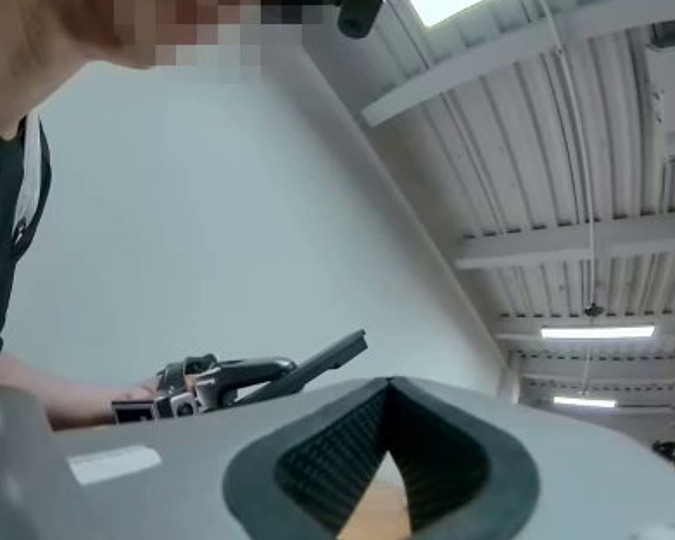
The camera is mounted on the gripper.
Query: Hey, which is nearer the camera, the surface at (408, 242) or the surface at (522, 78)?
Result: the surface at (522, 78)
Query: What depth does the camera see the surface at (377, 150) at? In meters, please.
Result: 1.85 metres
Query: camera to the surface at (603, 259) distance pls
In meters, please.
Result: 1.75 metres
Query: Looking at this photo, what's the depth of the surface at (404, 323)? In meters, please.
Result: 2.13 metres
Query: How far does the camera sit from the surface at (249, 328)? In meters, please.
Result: 1.35 metres
